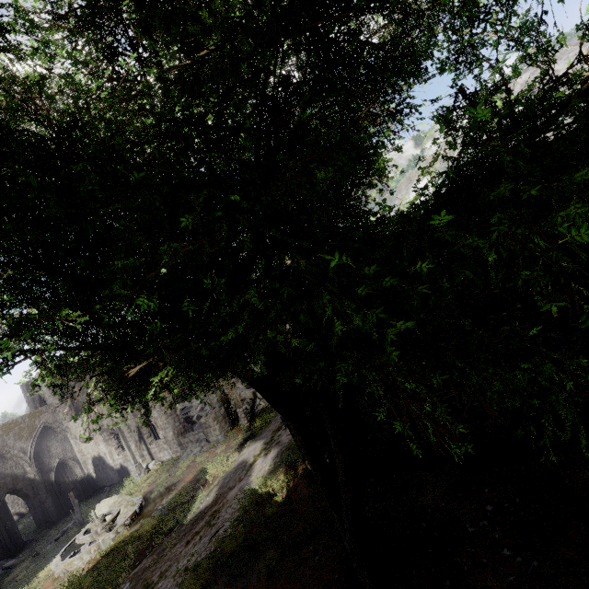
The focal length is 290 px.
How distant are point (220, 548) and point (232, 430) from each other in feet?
38.4

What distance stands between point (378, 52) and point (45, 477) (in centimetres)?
3888

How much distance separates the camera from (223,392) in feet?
91.2

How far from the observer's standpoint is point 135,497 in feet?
56.1

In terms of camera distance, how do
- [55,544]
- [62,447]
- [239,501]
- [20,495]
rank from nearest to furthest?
[239,501]
[55,544]
[20,495]
[62,447]

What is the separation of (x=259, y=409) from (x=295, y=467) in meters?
10.6

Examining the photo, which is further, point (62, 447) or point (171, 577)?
point (62, 447)

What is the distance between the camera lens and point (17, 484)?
2539 centimetres

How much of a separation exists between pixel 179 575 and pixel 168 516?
16.0 feet

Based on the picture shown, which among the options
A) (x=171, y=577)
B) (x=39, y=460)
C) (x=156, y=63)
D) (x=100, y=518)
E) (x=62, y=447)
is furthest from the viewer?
(x=62, y=447)

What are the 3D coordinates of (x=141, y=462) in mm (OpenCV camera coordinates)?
(-12983, 14231, 24953)

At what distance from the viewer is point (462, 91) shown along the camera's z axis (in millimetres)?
2549

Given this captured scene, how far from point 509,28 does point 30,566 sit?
1189 inches

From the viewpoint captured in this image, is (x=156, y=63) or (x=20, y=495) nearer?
(x=156, y=63)

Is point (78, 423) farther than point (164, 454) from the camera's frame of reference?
Yes

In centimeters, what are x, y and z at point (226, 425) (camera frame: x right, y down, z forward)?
(-483, 937, 2103)

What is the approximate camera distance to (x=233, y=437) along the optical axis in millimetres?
19719

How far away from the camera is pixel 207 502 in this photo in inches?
513

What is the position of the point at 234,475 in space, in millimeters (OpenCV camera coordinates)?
(-2880, 8640, 14070)

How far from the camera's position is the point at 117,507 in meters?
16.2

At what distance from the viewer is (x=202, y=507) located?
42.0 feet

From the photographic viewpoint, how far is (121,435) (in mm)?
22844

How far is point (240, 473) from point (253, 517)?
3814mm
